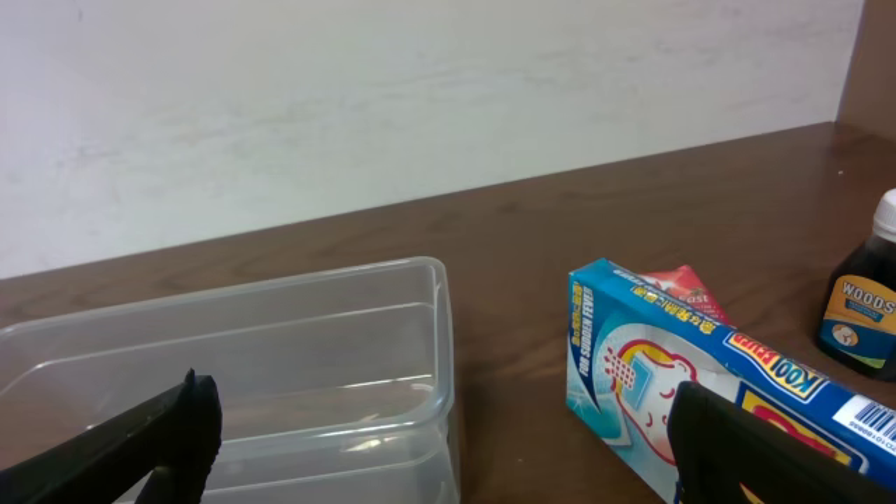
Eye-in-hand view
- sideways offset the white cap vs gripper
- Just about 23.2cm to the right.
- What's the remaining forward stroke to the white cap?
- Estimated 15.3cm.
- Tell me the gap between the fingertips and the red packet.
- 29.2cm away.
